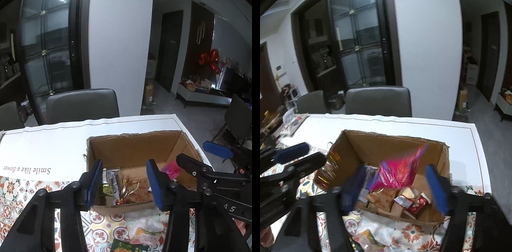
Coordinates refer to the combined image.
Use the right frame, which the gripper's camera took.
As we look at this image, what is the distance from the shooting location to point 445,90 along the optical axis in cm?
110.2

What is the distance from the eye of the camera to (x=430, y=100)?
4.049ft

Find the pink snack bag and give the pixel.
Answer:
(400, 170)

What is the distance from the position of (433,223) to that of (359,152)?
0.26 metres

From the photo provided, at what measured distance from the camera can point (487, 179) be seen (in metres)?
0.24

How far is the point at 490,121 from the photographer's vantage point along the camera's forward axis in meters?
1.39

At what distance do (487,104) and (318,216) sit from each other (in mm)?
2781

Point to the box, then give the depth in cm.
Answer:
(359, 147), 30.0 cm

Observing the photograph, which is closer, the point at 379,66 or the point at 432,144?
the point at 432,144

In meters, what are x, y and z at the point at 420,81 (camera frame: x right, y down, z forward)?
(0.352, -0.458, 1.133)

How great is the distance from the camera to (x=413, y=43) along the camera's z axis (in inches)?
35.18

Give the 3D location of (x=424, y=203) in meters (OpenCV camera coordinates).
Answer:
(0.089, 0.185, 0.232)

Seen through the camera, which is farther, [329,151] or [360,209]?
[360,209]

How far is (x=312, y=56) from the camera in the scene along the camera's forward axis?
1.95 metres

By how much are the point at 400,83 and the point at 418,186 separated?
1125mm

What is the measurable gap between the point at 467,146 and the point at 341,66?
1.60 m

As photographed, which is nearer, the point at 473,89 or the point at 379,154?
the point at 379,154

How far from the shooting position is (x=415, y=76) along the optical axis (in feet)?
3.64

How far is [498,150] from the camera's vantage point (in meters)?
0.99
